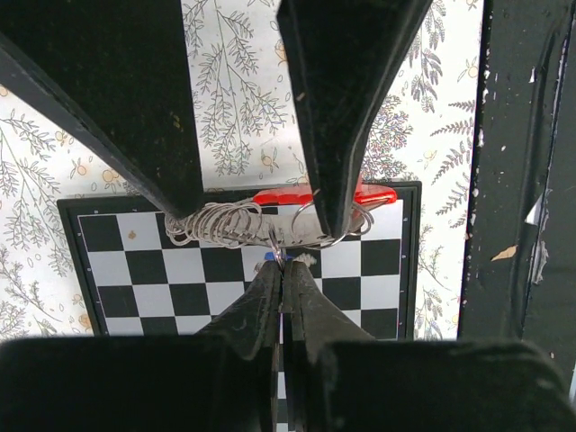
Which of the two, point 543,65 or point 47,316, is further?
point 47,316

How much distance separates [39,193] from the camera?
36.1cm

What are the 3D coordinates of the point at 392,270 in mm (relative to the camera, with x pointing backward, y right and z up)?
(-350, 95, -50)

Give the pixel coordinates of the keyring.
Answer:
(226, 224)

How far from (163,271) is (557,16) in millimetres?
387

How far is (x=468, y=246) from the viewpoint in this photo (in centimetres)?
36.0

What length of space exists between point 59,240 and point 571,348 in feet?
1.731

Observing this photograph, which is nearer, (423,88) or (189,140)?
(189,140)

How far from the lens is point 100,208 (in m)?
0.342

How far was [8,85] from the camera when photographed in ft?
0.243

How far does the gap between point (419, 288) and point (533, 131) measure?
0.562 feet

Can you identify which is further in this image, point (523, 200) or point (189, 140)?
point (523, 200)

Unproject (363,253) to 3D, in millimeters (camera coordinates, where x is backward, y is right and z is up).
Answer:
(-345, 67, -33)

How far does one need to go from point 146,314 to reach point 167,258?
0.220 feet

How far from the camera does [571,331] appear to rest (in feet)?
1.256

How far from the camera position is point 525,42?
299 millimetres

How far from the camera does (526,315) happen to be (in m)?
0.378

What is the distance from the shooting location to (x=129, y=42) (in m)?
0.089
